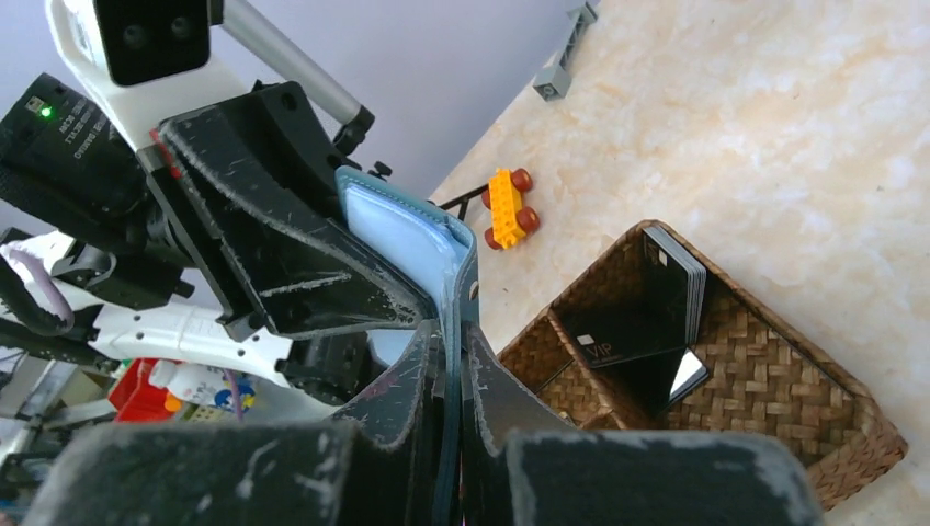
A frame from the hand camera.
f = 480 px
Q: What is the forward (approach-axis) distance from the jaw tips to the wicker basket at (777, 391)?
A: I'd say 2.2in.
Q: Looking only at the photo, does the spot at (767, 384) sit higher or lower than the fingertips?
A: The spot at (767, 384) is lower in the photo.
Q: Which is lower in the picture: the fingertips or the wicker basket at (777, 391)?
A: In the picture, the wicker basket at (777, 391) appears lower than the fingertips.
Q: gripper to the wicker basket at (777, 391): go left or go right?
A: Right, no doubt.
